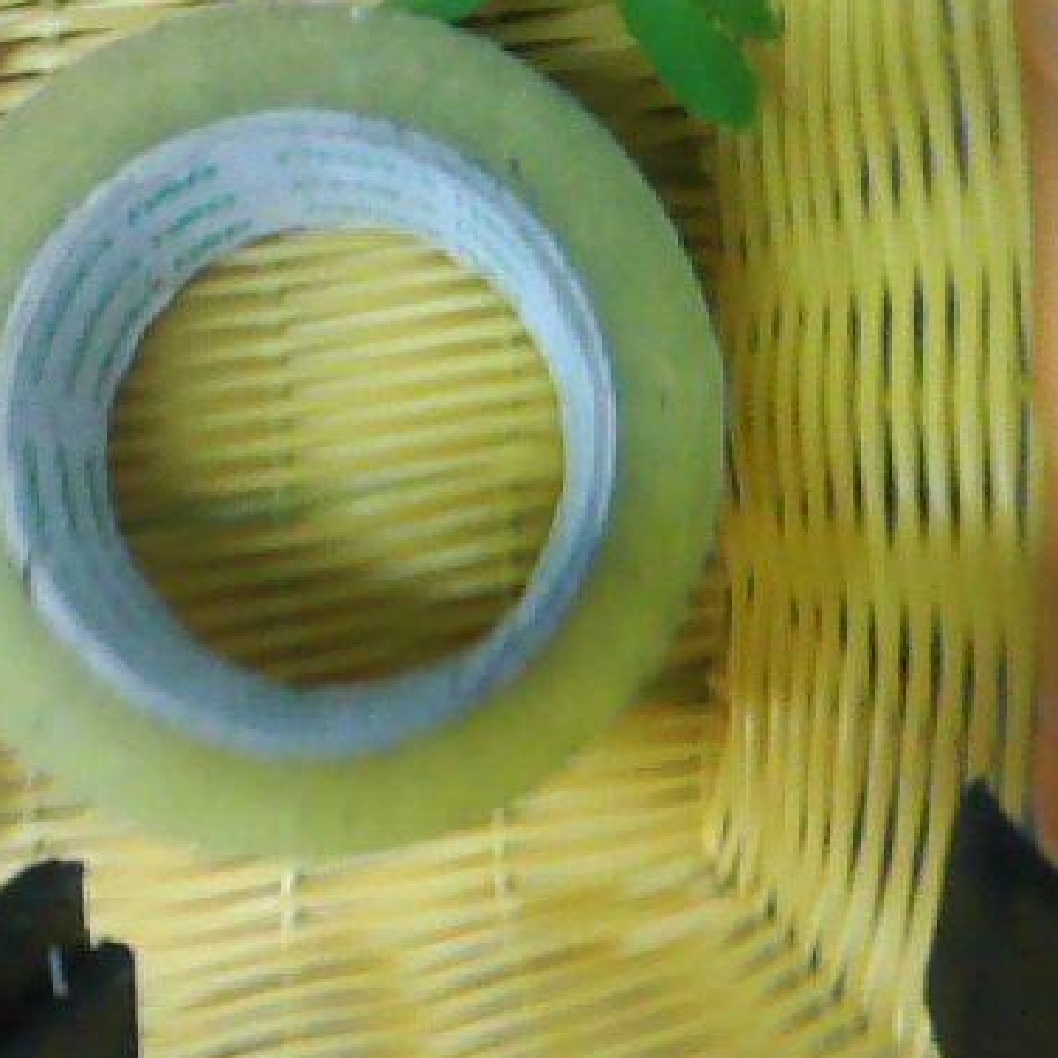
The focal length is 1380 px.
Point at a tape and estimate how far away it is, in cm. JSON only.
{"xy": [226, 128], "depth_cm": 18.3}
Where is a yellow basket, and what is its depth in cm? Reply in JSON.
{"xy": [620, 1014], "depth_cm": 21.2}
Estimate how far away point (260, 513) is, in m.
0.232
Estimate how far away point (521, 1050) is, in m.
0.209
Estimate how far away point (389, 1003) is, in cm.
22.0
